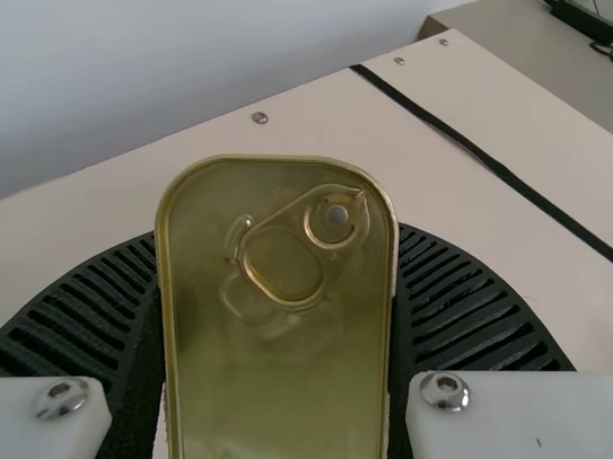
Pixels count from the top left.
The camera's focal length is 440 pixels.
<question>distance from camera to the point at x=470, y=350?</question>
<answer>around 8.2 centimetres</answer>
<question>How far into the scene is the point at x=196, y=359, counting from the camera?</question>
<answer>around 10.7 centimetres</answer>
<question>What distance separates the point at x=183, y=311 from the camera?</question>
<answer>around 10.5 centimetres</answer>
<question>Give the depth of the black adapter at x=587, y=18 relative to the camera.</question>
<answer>around 95.3 centimetres</answer>
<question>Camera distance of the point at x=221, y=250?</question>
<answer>around 10.4 centimetres</answer>
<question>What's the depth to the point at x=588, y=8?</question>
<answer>around 101.2 centimetres</answer>
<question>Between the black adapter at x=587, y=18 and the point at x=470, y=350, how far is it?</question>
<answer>around 116.5 centimetres</answer>
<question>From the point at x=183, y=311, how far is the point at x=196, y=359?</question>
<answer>around 1.2 centimetres</answer>
